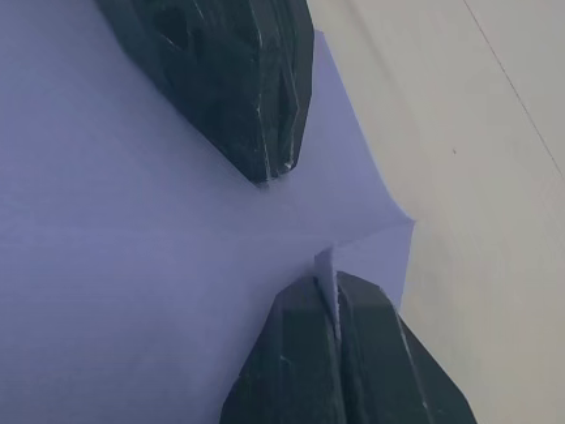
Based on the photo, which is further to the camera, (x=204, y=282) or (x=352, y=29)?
(x=352, y=29)

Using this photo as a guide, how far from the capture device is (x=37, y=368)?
6.6cm

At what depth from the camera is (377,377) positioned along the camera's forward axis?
0.064 metres

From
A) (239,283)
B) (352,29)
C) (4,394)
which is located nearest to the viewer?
(4,394)

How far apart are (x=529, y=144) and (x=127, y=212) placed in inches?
8.87

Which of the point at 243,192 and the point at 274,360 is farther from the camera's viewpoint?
the point at 243,192

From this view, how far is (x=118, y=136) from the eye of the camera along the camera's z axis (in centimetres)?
9.3

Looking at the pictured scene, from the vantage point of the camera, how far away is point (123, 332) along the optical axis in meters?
0.074

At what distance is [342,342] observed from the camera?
0.070 metres

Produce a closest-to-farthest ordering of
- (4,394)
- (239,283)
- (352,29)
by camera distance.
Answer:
1. (4,394)
2. (239,283)
3. (352,29)

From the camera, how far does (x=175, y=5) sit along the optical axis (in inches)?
3.50

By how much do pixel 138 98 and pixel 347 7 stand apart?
126 mm

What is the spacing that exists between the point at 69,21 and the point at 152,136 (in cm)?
2.6

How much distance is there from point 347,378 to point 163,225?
0.041 m

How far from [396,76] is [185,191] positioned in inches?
5.09

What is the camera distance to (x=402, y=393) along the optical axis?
6.2 centimetres

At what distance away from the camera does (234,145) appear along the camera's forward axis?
106 mm

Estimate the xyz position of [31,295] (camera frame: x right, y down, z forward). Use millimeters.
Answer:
(-35, 12, 70)

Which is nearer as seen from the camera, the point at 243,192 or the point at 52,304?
the point at 52,304

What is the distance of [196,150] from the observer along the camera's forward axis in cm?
10.5

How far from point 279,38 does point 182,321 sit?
0.052 m

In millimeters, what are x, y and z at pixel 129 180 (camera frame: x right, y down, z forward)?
(-26, -5, 88)

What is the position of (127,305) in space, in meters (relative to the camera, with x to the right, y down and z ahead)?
(-0.024, 0.014, 0.077)
